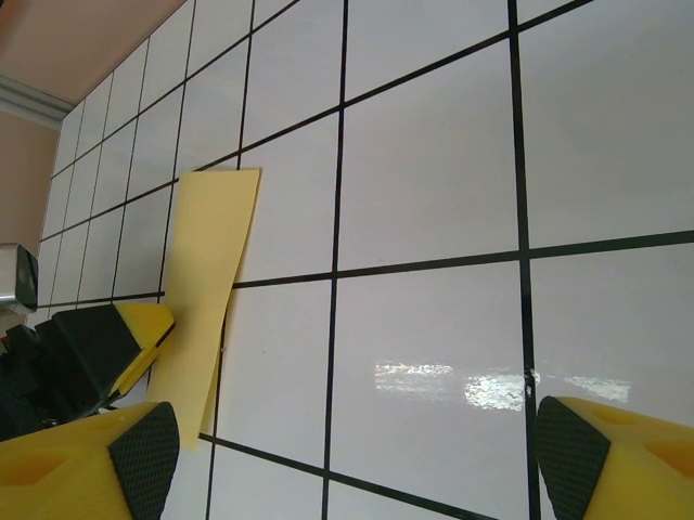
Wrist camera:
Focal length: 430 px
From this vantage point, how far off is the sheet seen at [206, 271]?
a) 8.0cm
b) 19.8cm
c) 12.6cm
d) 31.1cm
d
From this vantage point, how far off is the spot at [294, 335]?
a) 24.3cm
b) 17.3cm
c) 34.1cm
a
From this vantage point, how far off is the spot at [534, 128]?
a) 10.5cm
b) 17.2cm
b
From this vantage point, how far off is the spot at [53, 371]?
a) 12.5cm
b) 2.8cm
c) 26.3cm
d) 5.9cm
c
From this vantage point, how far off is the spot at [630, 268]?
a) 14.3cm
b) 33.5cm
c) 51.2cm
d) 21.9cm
a
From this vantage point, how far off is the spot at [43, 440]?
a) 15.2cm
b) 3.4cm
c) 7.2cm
c
